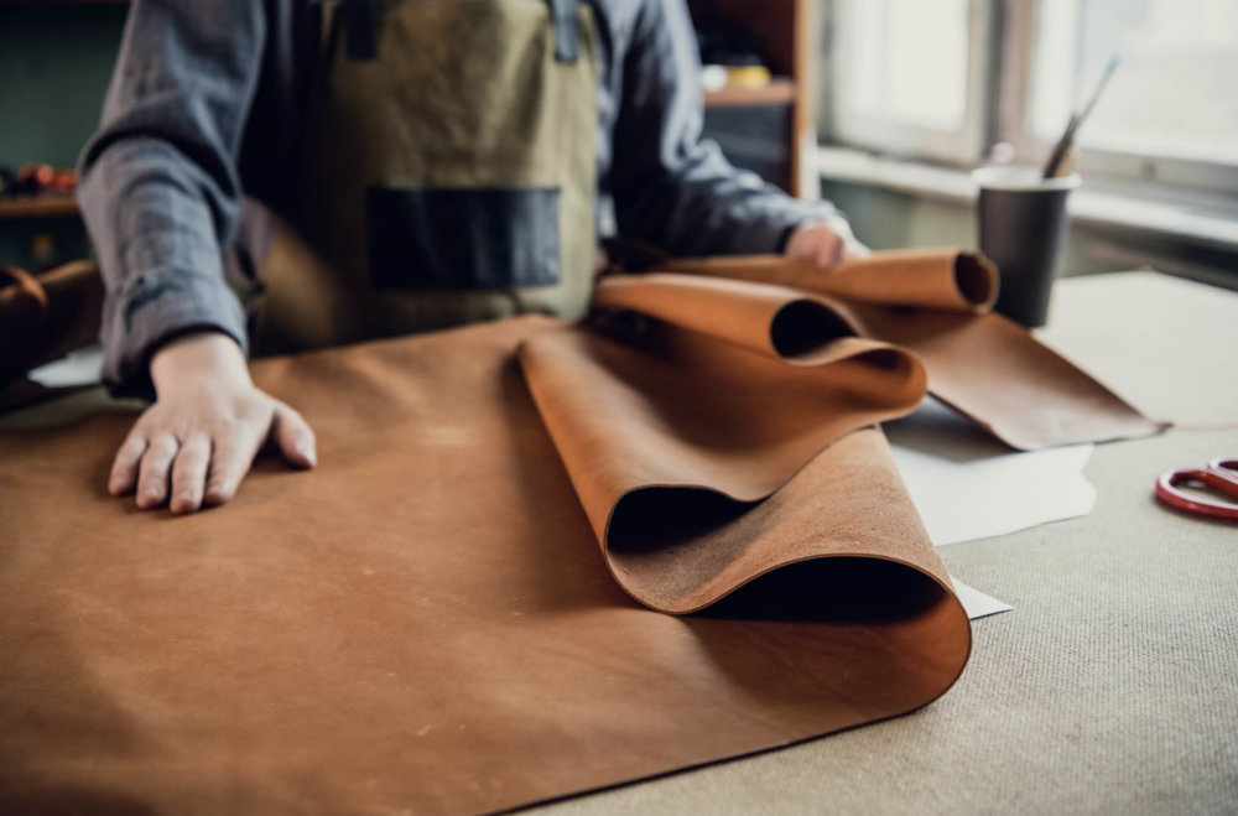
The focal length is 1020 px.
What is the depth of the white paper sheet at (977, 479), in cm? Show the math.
Edges: (890, 446), (1094, 447)
True size ≈ 15.0 cm
Size in the image = sqrt((1094 - 890)^2 + (447 - 446)^2) = 204 px
Depth = focal length * true size / size in the image = 1020 * 15.0 / 204 = 75.0 cm
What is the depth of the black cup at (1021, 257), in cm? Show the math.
Edges: (1032, 167), (996, 309)
True size ≈ 15.7 cm
Size in the image = sqrt((1032 - 996)^2 + (309 - 167)^2) = 146 px
Depth = focal length * true size / size in the image = 1020 * 15.7 / 146 = 109.7 cm
